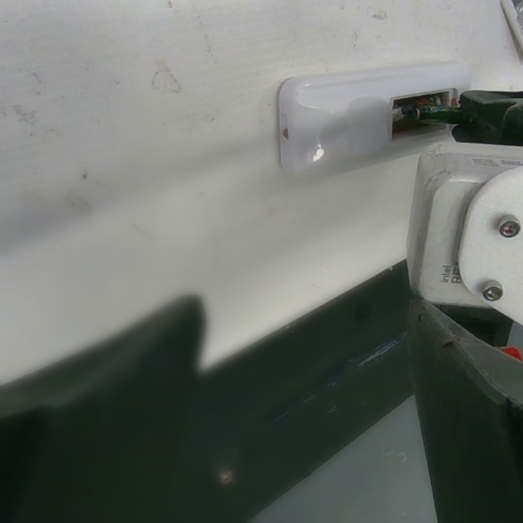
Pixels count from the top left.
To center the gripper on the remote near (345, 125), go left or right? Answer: right
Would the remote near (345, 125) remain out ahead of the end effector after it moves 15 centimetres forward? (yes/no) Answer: No.
